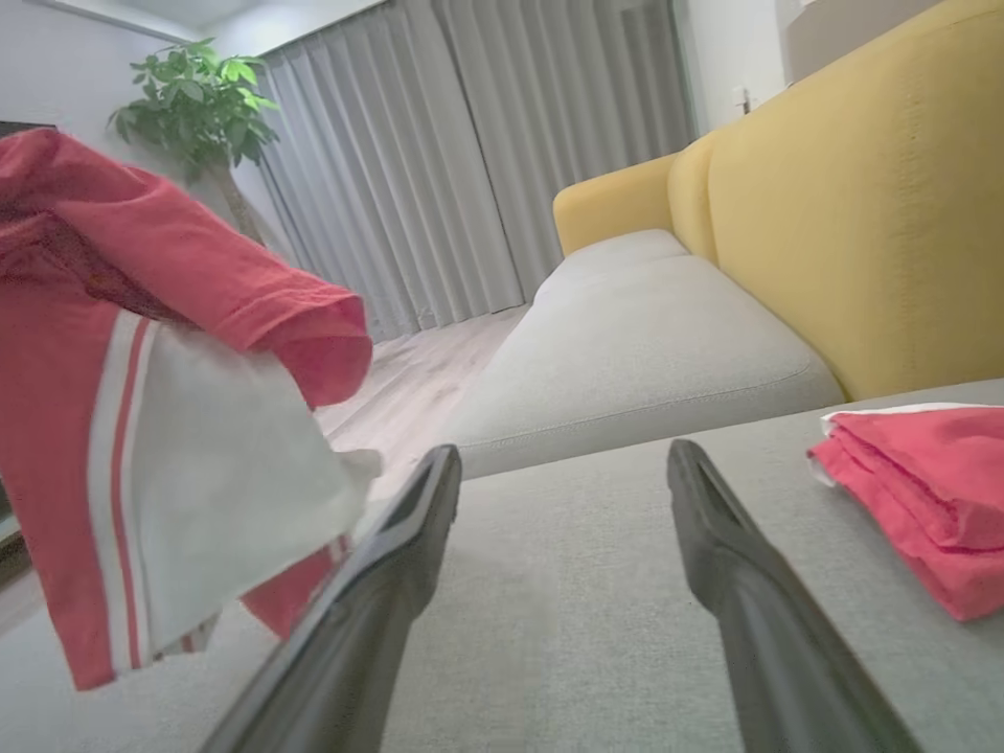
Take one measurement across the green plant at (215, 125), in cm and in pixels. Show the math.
Physical size ≈ 69.3 cm
Opposite edges: (183, 167), (255, 75)
Size in pixels = √((255 - 183)² + (167 - 75)²) = 117 px
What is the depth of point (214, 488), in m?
0.240
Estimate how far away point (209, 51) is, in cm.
282.4
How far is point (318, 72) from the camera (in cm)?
339.7
